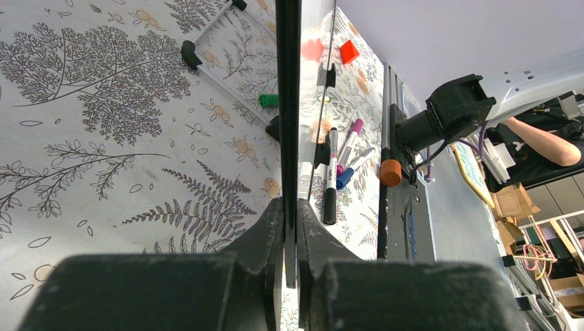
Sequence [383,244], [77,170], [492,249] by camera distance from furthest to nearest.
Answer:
[492,249]
[383,244]
[77,170]

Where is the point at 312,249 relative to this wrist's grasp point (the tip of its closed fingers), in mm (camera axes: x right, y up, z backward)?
(7, -4, 67)

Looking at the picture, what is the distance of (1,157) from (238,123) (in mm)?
159

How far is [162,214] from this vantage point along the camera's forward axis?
179 millimetres

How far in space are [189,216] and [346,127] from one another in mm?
285

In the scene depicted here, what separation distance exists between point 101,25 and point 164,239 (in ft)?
0.52

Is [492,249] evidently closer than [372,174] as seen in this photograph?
No

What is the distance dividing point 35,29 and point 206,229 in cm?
15.6

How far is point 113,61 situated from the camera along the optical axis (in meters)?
0.20

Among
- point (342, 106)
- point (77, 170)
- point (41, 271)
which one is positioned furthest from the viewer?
point (342, 106)

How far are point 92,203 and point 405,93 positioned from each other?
77.0 cm

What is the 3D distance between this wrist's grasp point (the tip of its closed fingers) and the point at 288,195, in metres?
0.04

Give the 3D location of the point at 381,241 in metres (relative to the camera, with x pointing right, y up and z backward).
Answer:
(0.105, -0.087, -0.354)

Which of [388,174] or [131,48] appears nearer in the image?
[131,48]

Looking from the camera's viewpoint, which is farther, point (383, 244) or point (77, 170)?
point (383, 244)

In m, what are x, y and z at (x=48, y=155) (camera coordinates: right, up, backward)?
(-0.126, 0.007, -0.150)

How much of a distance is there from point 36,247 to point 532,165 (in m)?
1.66

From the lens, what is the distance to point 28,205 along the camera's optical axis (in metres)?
0.14

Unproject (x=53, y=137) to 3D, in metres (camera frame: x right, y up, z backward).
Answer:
(-0.127, 0.016, -0.155)

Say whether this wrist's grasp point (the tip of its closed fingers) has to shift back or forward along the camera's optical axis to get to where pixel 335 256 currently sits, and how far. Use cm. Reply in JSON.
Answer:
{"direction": "back", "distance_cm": 7.0}

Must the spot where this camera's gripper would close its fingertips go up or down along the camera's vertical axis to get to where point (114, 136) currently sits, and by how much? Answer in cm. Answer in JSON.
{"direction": "up", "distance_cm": 3.8}

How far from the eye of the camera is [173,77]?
23.3 centimetres

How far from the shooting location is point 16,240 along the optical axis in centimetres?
12.8

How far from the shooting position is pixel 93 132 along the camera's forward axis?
0.560 feet

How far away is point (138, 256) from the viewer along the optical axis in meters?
0.03

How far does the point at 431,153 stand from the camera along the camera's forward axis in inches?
25.69

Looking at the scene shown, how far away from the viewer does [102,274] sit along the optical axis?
0.107 ft
